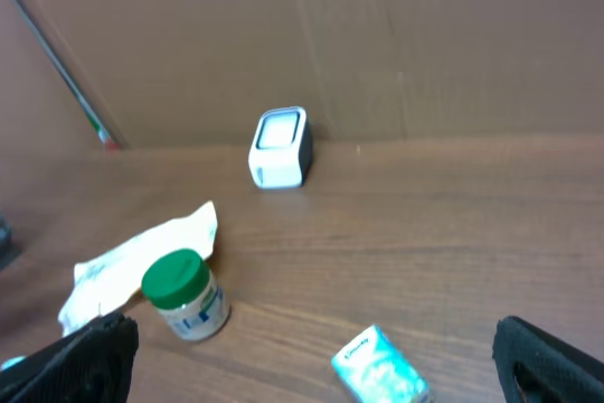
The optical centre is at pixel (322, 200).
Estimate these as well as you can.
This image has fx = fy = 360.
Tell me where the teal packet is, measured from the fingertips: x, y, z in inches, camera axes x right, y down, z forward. 1.8, 4.3, 7.8
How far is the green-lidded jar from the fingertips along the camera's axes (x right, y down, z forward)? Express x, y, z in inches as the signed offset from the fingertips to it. -5.4, 2.2, 10.4
